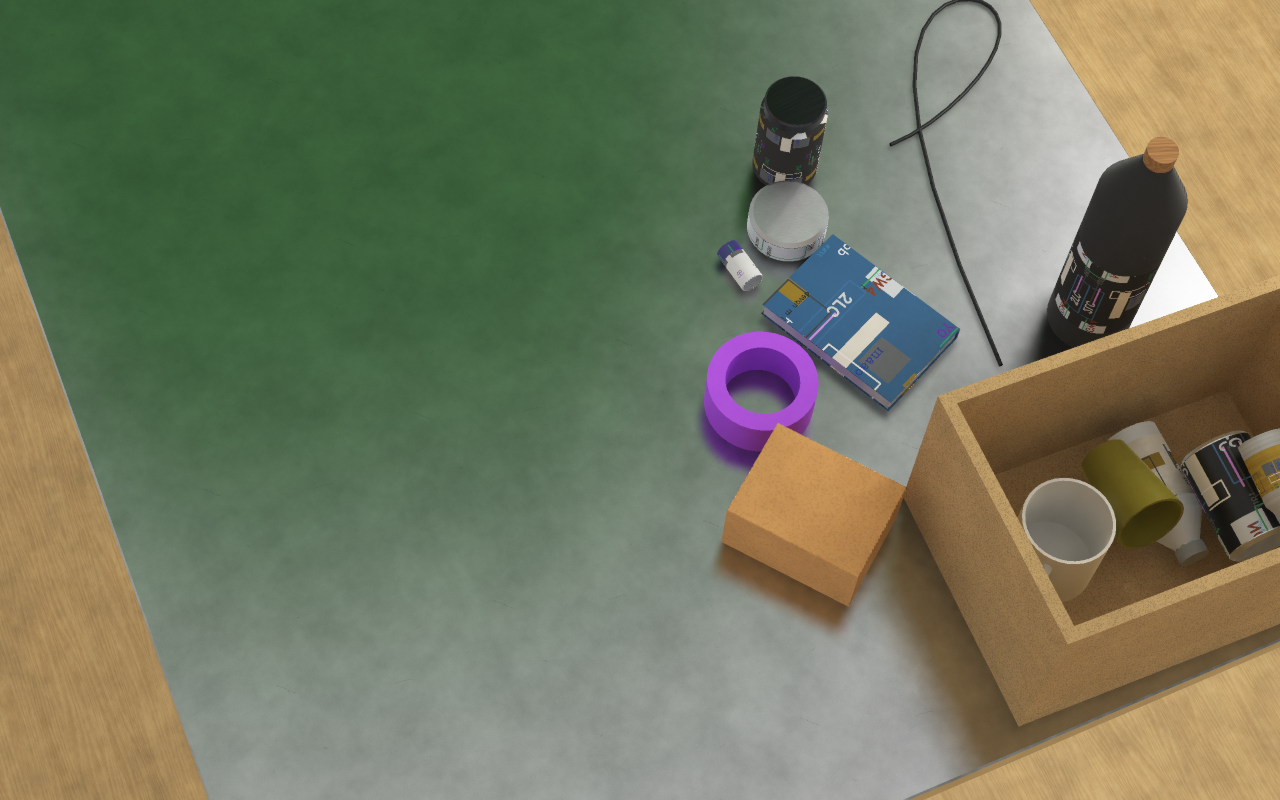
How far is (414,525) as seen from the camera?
2.12 metres

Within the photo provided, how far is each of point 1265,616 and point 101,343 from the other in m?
1.20

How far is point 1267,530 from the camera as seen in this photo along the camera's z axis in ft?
6.67

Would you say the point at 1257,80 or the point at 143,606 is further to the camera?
the point at 1257,80

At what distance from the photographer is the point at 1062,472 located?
2.17m

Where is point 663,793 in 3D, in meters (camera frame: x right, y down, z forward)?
(0.022, 0.369, 2.001)

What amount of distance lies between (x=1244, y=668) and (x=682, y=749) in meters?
1.33

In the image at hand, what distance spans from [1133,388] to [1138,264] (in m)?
0.12

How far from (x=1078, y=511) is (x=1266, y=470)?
0.19 meters

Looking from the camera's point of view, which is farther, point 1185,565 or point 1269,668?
point 1269,668

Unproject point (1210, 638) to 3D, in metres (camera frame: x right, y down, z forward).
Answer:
(0.546, 0.228, 2.041)

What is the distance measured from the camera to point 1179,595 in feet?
6.15

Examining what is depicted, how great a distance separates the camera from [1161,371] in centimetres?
209.3

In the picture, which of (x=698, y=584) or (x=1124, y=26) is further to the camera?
(x=1124, y=26)

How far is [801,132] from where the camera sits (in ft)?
7.27

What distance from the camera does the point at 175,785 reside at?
9.610 ft

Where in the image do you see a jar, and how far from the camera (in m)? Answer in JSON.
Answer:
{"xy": [790, 131], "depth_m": 2.213}

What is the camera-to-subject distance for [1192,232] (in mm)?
3405
